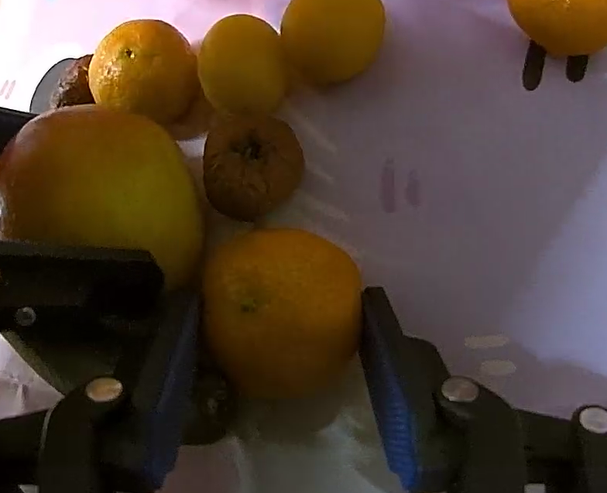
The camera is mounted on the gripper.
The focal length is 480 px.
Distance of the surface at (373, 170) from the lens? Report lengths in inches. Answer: Maybe 5.7 in.
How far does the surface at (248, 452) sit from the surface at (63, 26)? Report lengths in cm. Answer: ~22.8 cm
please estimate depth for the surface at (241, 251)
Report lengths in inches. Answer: Roughly 4.7 in.
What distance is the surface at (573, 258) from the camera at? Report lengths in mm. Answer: The camera is 120 mm from the surface at (573, 258).
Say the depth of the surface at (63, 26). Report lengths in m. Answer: Roughly 0.214 m from the viewpoint.
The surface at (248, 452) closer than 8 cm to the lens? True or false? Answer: false
